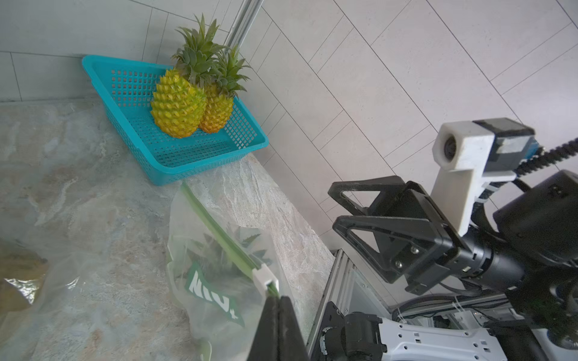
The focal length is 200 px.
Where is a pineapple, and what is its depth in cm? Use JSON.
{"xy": [221, 91], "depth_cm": 50.0}
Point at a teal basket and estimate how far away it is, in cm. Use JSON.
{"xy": [171, 158], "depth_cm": 47.5}
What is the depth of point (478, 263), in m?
0.181
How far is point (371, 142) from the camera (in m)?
0.574
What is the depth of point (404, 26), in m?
0.458
